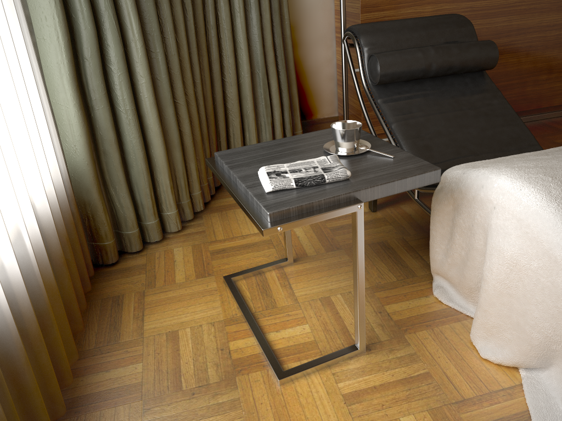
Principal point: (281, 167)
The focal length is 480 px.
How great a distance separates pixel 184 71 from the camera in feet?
7.07

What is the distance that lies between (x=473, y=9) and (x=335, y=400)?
7.79 ft

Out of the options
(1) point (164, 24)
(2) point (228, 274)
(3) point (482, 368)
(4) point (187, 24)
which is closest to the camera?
(3) point (482, 368)

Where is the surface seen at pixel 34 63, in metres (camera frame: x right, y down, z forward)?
(-0.78, -0.33, 1.53)

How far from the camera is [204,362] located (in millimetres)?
1437

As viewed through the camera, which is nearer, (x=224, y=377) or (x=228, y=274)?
(x=224, y=377)

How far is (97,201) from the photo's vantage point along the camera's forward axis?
1.85m

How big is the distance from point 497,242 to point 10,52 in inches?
55.4

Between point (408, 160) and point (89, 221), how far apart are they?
1228mm

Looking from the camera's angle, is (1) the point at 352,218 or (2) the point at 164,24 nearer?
(1) the point at 352,218

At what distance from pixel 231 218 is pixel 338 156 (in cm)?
93

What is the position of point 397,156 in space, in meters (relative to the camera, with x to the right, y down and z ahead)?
(0.35, -0.03, 1.44)

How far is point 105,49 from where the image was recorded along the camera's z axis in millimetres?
1782

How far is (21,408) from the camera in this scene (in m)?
1.09

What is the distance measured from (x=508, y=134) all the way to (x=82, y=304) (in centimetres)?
173

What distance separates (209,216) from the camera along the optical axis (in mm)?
2299

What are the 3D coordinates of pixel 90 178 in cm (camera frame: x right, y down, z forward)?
(-71, 5, 181)

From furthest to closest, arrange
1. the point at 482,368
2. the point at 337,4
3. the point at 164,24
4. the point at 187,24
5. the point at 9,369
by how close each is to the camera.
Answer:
the point at 337,4 > the point at 187,24 > the point at 164,24 > the point at 482,368 > the point at 9,369

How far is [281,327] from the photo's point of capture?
1.55 metres

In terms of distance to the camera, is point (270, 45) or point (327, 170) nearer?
point (327, 170)

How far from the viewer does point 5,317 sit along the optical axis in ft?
3.31

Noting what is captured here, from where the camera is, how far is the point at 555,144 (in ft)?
9.15

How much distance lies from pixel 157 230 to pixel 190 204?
0.71ft
